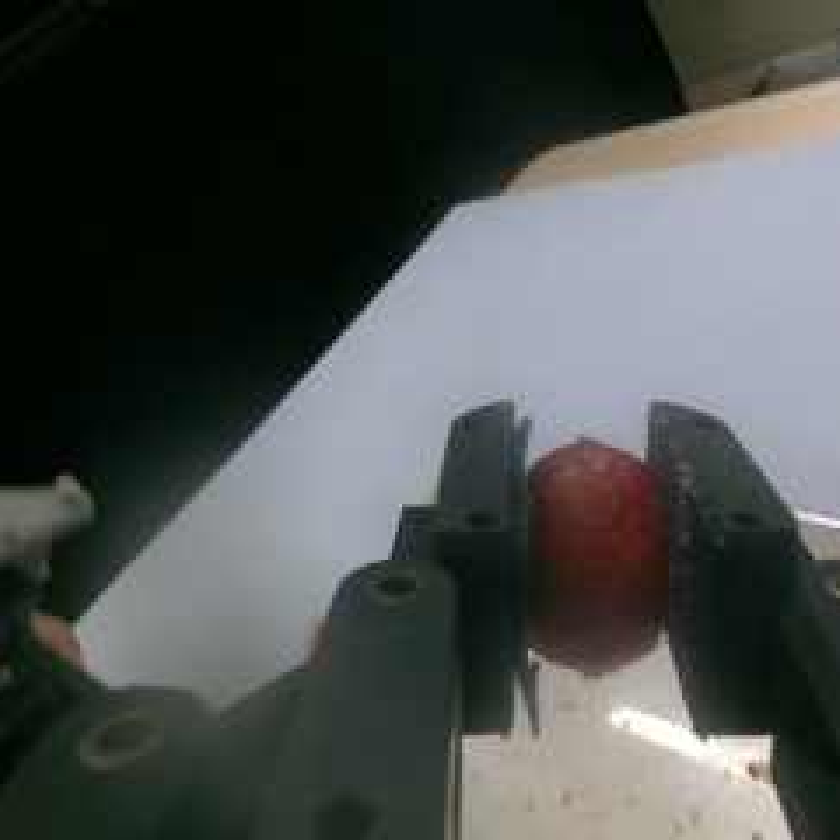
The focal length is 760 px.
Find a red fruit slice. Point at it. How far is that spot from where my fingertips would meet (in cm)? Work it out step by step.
Where the fingertips would meet: at (573, 463), depth ≈ 11.2 cm
Red fruit slice: at (589, 554), depth ≈ 9.0 cm
Ahead = object depth - fingertip depth = 9.0 - 11.2 = -2.2 cm
Right of the fingertips ≈ 0.0 cm
Down from the fingertips ≈ 1.0 cm
Distance = √(ahead² + right² + down²) = √((-2.2)² + 0.0² + 1.0²) = 2.4 cm
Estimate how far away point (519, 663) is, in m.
0.09
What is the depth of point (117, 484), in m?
1.01
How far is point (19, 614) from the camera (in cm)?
17.7
